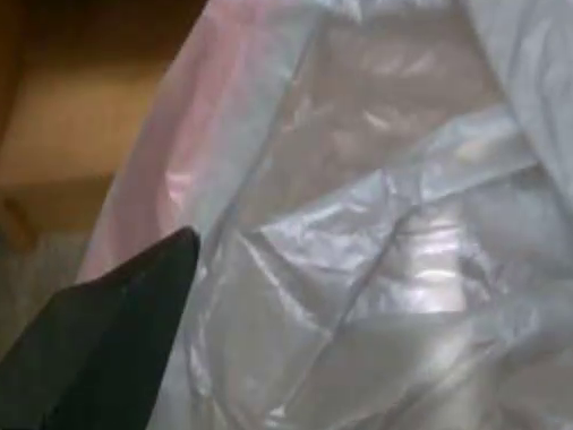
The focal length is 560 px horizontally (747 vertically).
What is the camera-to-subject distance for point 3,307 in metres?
0.47

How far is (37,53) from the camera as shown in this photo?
0.49 metres

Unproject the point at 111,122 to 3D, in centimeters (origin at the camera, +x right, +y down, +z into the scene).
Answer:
(-13.3, -5.4, 45.7)

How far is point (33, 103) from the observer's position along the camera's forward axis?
1.540 ft

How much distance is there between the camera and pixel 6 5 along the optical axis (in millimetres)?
485

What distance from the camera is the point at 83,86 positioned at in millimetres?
473

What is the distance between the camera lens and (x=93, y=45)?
490 mm

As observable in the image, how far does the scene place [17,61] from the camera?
1.613ft

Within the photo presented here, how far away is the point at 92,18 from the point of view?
50.3cm

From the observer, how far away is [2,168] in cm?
45.5
